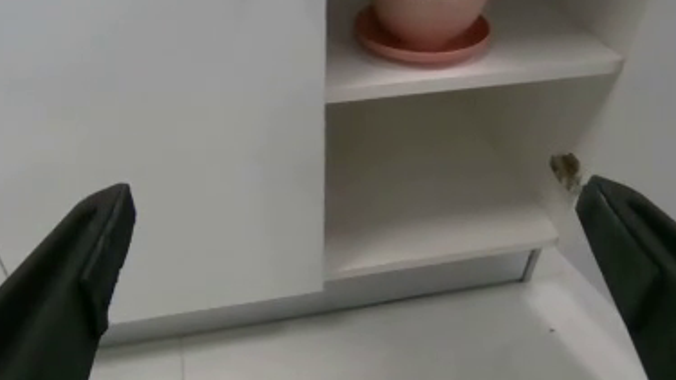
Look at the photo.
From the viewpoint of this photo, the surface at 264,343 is 841 mm away.
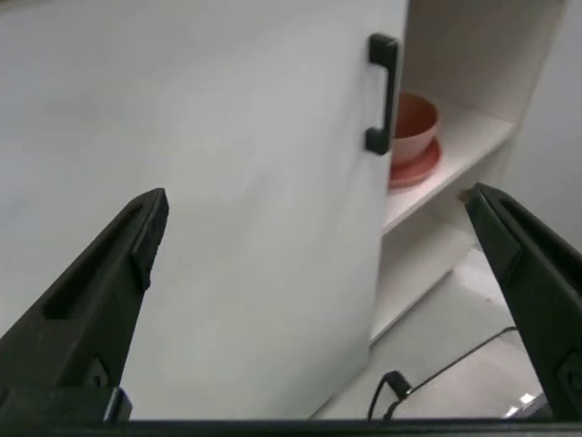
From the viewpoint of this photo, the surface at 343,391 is 739 mm away.
